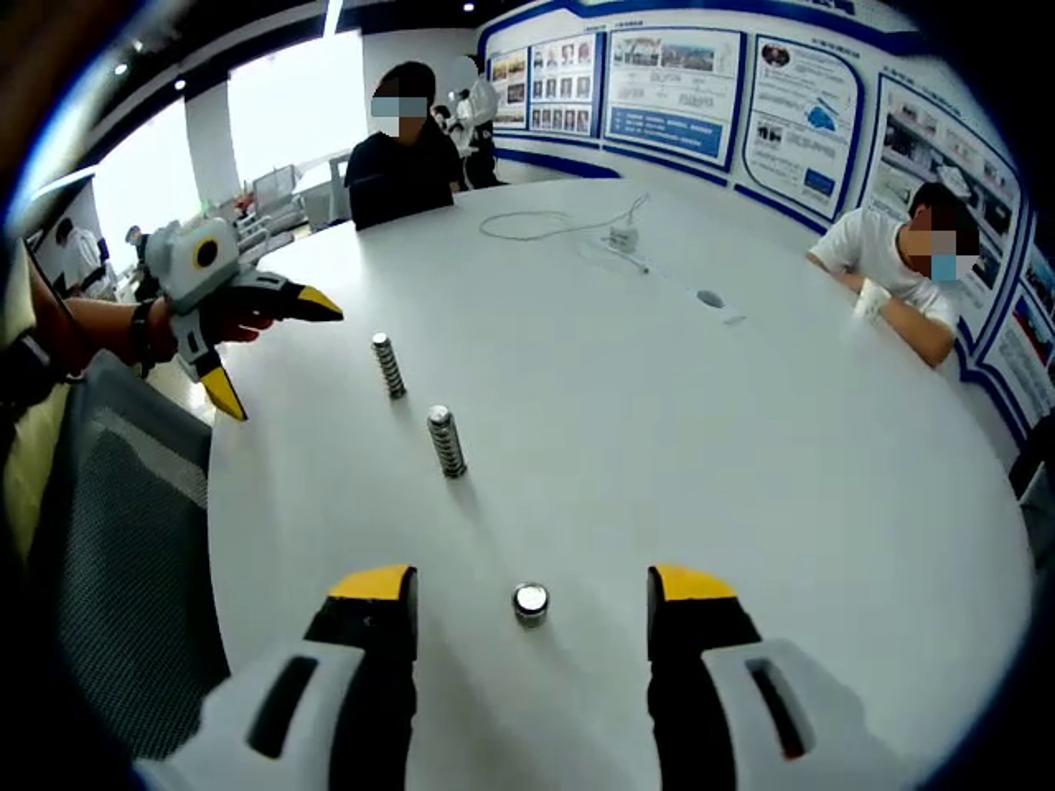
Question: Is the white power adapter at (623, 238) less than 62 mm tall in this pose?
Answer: yes

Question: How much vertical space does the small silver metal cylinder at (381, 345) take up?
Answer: 56 mm

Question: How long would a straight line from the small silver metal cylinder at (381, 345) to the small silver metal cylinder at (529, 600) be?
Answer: 195 mm

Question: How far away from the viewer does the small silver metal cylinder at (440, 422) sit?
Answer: 185 mm

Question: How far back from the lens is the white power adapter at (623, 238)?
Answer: 460 mm

